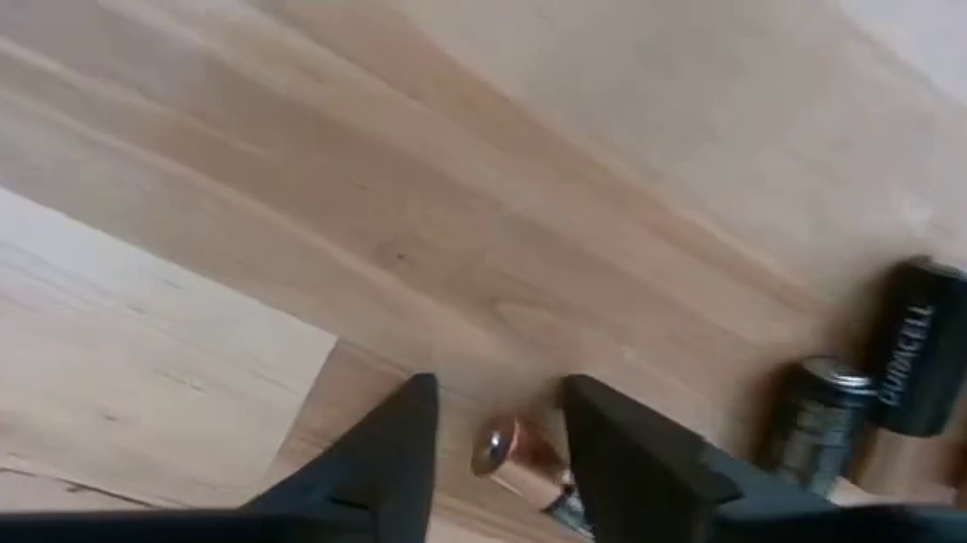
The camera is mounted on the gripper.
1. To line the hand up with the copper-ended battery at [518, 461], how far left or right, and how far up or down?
right 0.002 meters / down 0.012 meters
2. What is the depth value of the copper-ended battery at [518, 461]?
0.110 meters
